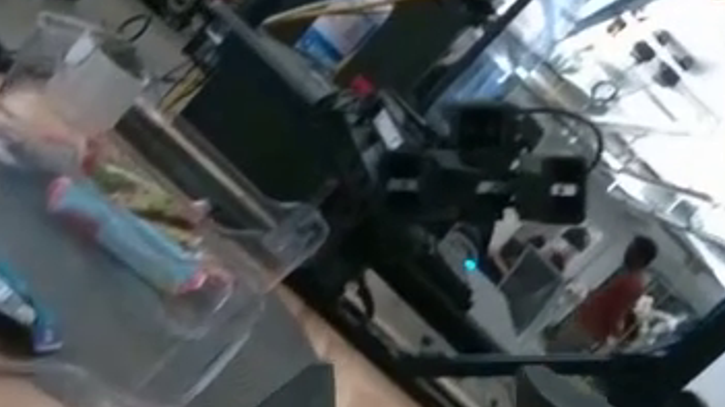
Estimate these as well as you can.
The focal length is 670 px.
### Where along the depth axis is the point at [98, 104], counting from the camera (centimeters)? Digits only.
55.8

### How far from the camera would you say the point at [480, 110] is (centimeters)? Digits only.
59.0

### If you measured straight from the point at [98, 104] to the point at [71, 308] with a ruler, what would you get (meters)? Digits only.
0.262

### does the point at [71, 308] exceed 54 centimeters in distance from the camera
No.

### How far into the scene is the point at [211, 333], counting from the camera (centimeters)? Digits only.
42.3

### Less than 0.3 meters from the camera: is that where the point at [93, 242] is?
No.

